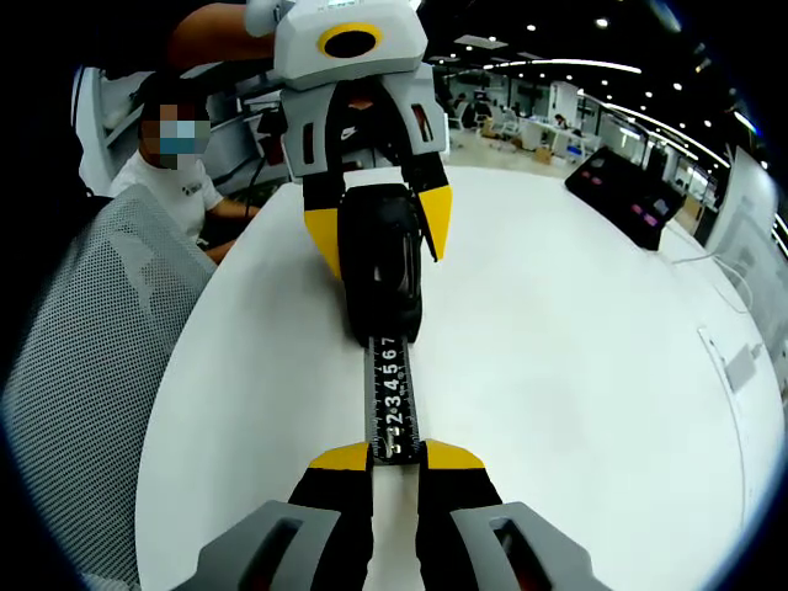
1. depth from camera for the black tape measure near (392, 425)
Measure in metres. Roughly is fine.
0.12 m
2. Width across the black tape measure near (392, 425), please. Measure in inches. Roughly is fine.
1 in
